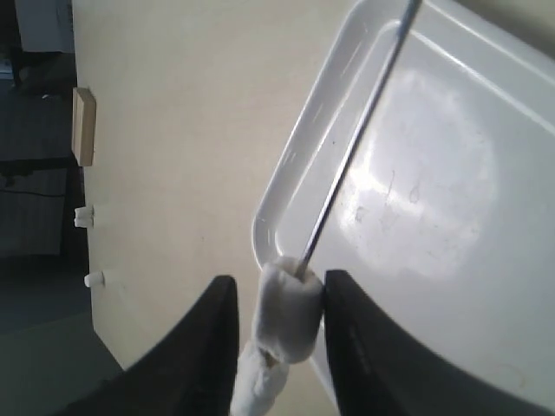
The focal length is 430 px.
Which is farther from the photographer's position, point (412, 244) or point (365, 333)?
point (412, 244)

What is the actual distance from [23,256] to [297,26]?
174.1 centimetres

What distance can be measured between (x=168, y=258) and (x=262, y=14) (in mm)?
275

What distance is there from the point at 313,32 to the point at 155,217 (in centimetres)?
30.5

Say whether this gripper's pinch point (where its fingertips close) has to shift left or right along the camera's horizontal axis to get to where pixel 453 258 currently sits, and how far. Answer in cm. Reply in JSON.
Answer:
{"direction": "right", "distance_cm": 7.2}

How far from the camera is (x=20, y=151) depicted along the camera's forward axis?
156.3cm

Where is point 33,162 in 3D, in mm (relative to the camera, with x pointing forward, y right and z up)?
(1342, -756, 85)

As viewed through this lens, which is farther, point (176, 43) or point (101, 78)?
point (101, 78)

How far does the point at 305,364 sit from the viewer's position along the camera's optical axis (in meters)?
0.271

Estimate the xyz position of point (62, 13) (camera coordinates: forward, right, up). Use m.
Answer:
(1.330, -0.661, 0.544)

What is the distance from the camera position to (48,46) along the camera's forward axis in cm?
130.2

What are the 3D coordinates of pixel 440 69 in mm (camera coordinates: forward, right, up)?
(178, 68, 50)

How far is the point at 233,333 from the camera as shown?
0.351 ft

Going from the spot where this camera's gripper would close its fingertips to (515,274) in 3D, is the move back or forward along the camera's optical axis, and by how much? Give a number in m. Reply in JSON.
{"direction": "forward", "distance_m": 0.039}

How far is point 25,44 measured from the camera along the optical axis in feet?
4.166

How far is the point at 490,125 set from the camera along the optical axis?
163 millimetres

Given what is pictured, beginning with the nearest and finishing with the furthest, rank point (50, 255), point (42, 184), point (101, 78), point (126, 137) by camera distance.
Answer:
point (126, 137) < point (101, 78) < point (42, 184) < point (50, 255)

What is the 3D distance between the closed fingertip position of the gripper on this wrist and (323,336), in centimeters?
13.9

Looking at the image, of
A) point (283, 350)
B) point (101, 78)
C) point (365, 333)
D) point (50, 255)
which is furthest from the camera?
point (50, 255)

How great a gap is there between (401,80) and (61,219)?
5.529 ft

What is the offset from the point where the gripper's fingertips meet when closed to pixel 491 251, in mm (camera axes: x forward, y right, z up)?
(46, 81, 10)

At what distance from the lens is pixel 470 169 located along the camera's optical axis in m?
0.170

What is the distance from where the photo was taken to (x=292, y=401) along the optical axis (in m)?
0.286

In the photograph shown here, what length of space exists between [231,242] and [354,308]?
0.823ft

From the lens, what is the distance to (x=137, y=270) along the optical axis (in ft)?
1.779

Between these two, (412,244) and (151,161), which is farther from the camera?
(151,161)

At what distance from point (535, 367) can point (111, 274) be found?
1.974 ft
